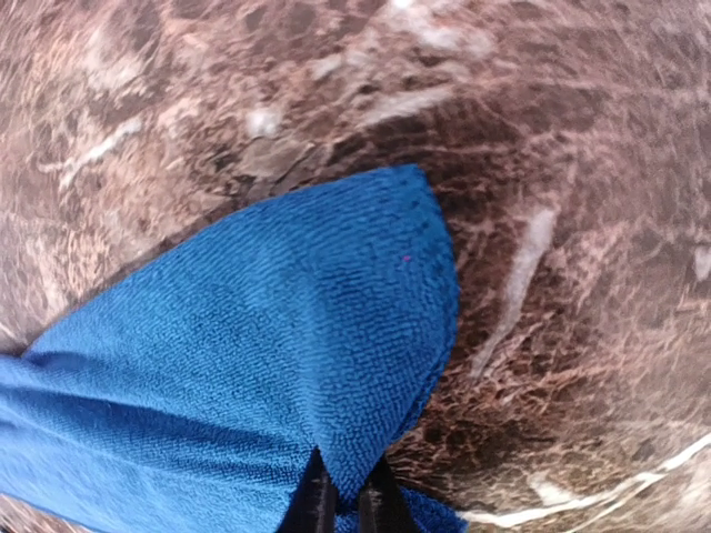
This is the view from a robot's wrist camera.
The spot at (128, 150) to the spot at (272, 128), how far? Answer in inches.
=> approximately 1.9 inches
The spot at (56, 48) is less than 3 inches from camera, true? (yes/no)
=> no
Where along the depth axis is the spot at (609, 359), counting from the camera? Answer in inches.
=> approximately 2.9 inches
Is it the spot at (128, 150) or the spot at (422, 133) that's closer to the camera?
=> the spot at (422, 133)
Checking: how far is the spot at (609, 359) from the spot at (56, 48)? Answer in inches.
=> approximately 7.8 inches
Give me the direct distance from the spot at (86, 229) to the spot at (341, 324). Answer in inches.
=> approximately 3.7 inches
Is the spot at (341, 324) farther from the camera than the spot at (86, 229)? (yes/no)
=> no
